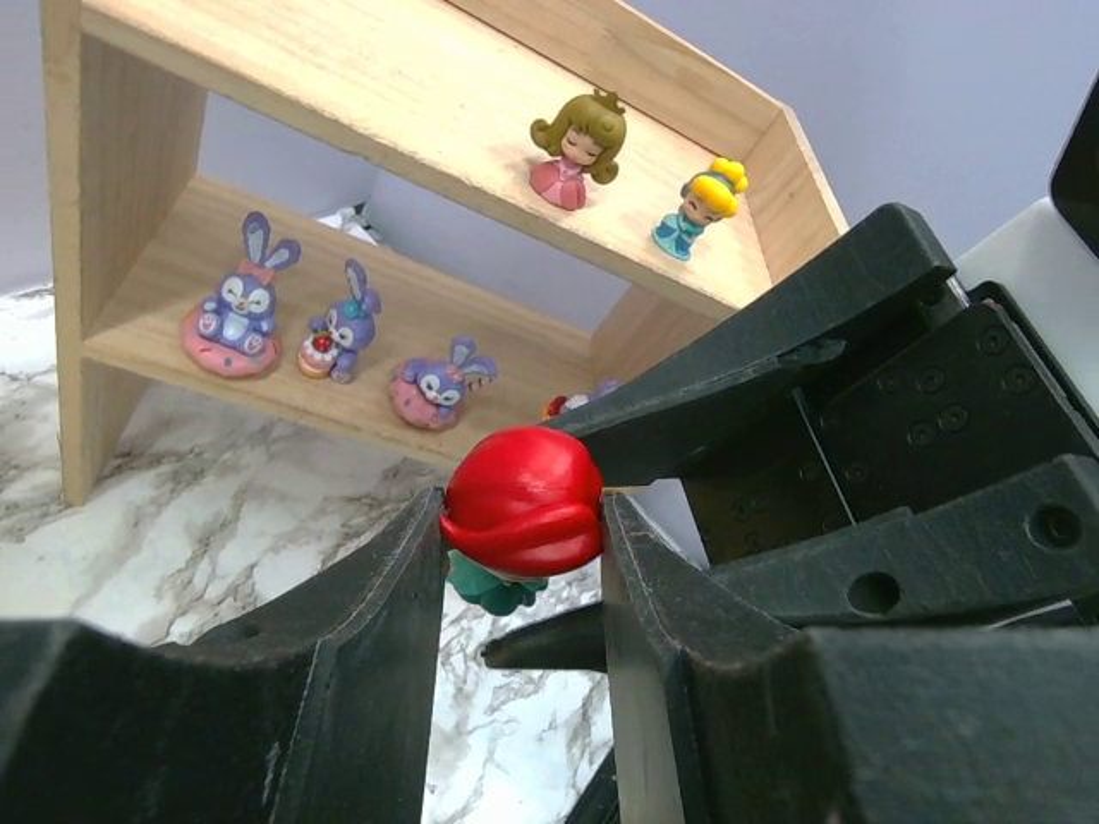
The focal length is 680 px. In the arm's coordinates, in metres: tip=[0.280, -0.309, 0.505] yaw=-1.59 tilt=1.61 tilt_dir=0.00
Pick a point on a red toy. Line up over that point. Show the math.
Red toy: pixel (521, 515)
Spot straight below the gripper: (525, 505)
Gap right in the image ≈ -0.007 m
Gap up in the image ≈ -0.012 m
Image right, in the arm's axes = (cos(yaw), sin(yaw)) = (cos(-1.59), sin(-1.59)) = (-0.019, -1.000)
Image up, in the arm's axes = (-sin(yaw), cos(yaw)) = (1.000, -0.019)
Move = gap right * image right + gap up * image up = -0.007 * (-0.019, -1.000) + (-0.012) * (1.000, -0.019) = (-0.012, 0.007) m
New position = tip + move = (0.280, -0.309) + (-0.012, 0.007) = (0.268, -0.302) m
Length of the move = sqrt((-0.012)^2 + 0.007^2) = 0.014 m
Lined up before moving (within 0.02 m)? 0.014 < 0.02, so yes
